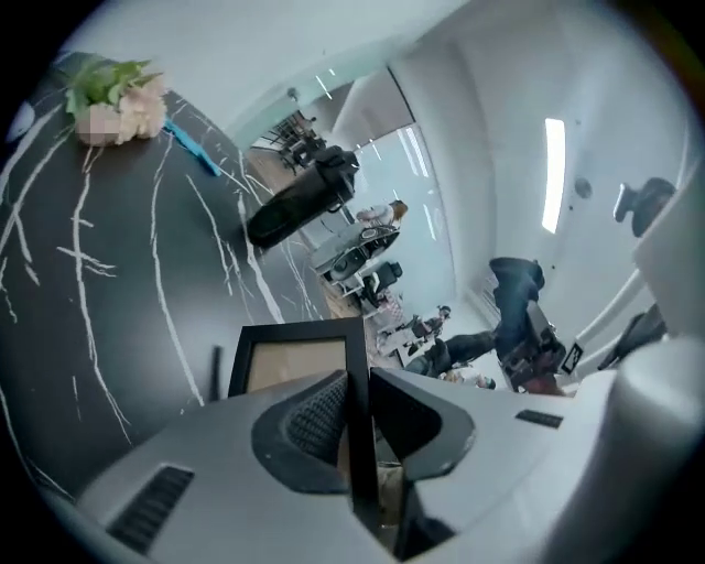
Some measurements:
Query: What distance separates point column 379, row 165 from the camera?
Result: 2.12 m.
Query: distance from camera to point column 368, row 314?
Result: 3.18 m.
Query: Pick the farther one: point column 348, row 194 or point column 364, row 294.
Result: Point column 364, row 294.
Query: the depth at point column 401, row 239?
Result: 2.92 m.
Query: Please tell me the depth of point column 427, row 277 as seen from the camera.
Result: 3.57 m.
